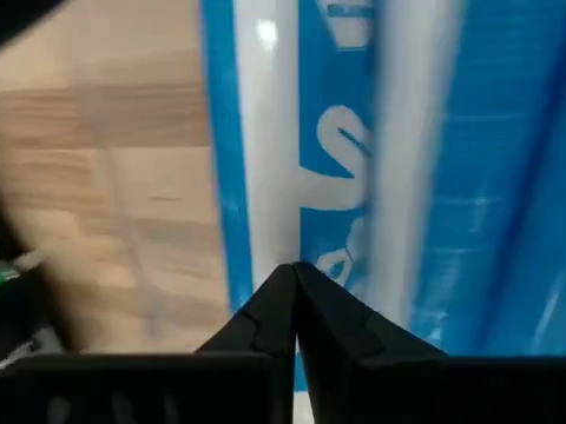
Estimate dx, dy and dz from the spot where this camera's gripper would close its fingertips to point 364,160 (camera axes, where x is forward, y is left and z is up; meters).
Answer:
(0.007, -0.020, 0.035)

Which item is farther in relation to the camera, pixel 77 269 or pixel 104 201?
pixel 77 269

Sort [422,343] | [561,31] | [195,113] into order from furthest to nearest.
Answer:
[195,113], [561,31], [422,343]

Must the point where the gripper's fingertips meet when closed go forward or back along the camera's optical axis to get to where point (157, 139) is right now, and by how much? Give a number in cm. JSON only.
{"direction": "forward", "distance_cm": 8.1}

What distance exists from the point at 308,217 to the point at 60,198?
0.198 metres

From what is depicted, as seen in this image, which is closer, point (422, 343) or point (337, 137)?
point (422, 343)

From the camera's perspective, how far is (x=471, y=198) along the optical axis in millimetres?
120

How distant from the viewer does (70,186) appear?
0.236m

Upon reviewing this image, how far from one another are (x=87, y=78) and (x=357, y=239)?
15.8 cm

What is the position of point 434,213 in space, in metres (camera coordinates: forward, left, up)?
(0.124, -0.048, -0.001)

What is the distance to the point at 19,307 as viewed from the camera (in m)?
0.312

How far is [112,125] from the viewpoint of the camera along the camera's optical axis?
0.198 meters

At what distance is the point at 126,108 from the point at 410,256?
5.94 inches

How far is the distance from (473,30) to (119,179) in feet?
0.610

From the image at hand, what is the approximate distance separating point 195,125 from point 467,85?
0.384 ft

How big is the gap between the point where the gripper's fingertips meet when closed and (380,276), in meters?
0.040

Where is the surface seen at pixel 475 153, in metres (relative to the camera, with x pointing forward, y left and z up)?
(0.114, -0.056, 0.017)

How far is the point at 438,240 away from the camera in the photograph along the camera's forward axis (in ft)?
0.422

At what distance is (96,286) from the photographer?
288 mm

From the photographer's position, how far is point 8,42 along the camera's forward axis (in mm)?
194

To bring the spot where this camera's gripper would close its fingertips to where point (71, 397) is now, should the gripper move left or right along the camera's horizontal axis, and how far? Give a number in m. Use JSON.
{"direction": "left", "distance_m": 0.024}

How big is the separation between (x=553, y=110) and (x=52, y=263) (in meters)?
0.325

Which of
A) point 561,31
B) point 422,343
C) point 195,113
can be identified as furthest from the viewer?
point 195,113

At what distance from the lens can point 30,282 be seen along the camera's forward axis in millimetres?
308

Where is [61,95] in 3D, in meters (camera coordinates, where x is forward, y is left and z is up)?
(0.201, 0.121, 0.063)

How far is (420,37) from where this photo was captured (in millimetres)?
101
